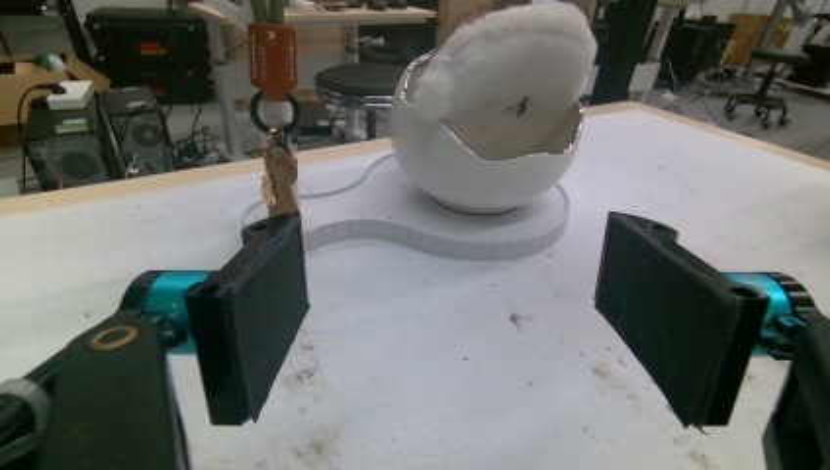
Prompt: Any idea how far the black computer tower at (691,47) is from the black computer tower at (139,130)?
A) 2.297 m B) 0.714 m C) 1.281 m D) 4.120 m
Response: D

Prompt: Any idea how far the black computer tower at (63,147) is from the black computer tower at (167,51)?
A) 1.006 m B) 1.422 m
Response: B

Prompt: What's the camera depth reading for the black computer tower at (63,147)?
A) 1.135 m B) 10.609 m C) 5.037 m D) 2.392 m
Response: A

